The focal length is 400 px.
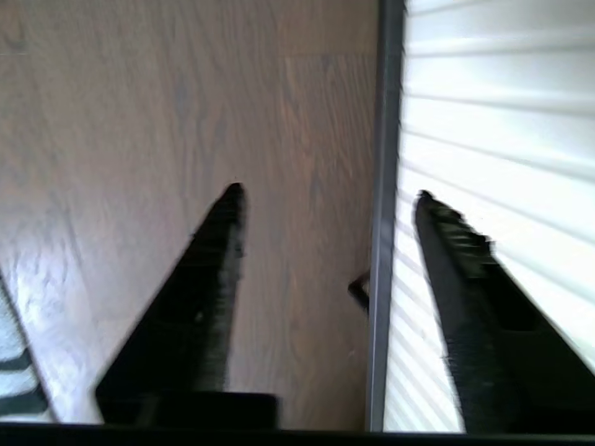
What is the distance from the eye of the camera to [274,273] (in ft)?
1.885

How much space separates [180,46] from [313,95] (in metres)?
0.165

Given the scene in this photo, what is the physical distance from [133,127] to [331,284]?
34.8 cm

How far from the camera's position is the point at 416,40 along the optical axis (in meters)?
0.349

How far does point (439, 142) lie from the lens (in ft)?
1.113

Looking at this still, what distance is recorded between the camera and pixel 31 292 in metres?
0.476

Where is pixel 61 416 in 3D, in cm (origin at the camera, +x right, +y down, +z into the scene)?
(-32.7, 26.8, 54.6)

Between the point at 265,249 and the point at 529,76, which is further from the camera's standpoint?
the point at 265,249

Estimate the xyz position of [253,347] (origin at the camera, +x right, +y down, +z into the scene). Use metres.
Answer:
(-0.068, 0.192, 0.612)

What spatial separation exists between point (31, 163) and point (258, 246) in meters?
0.283

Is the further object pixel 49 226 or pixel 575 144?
pixel 49 226

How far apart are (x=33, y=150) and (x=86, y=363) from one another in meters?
0.288

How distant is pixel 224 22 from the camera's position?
442mm

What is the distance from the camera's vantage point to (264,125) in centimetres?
49.4

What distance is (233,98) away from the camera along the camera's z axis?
473mm

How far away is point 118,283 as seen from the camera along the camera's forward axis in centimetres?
50.8

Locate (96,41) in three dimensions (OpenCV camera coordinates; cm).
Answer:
(-20.9, -18.9, 41.4)

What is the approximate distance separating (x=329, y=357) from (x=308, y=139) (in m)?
0.363

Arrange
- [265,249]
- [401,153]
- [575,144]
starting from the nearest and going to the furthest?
[575,144] < [401,153] < [265,249]

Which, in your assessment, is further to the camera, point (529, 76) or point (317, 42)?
point (317, 42)

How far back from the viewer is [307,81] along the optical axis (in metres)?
0.490

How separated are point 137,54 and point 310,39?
7.74 inches

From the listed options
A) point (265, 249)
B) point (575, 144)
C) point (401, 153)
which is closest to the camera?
point (575, 144)
